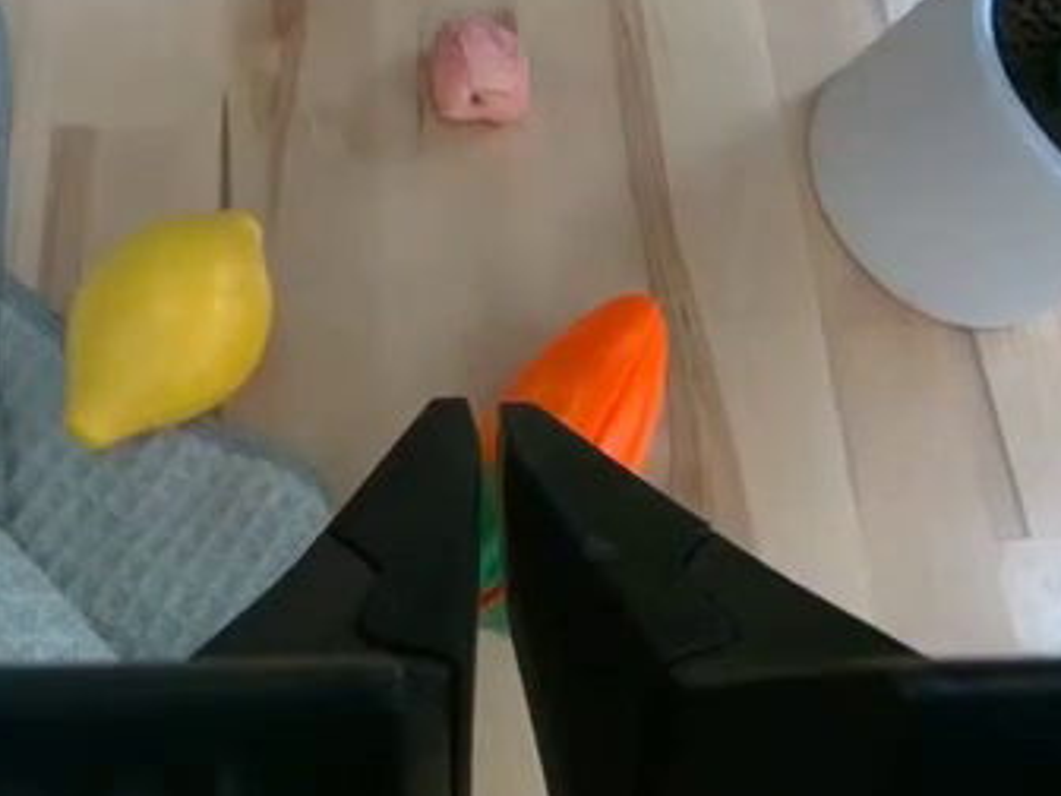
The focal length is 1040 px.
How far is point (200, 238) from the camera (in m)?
0.23
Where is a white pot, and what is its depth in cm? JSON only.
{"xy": [980, 225], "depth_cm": 27.6}
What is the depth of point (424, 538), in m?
0.07
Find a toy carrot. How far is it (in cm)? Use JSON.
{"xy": [595, 377], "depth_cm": 24.1}
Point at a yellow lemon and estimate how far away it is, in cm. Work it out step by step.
Pixel: (168, 317)
Endpoints: (67, 346), (270, 310)
Size in the image = sqrt((270 - 67)^2 + (346 - 310)^2) = 206 px
True size: about 4.4 cm
Depth = focal length * true size / size in the image = 1040 * 4.4 / 206 = 22.2 cm
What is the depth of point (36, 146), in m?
0.26
